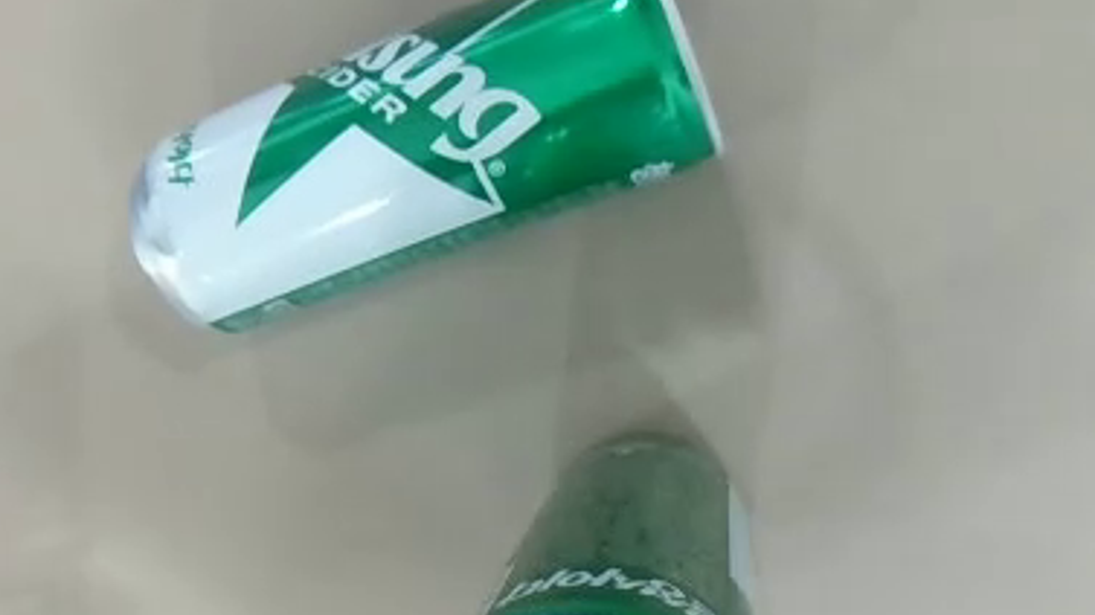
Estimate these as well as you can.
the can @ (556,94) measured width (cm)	4.9
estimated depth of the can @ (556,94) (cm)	20.8
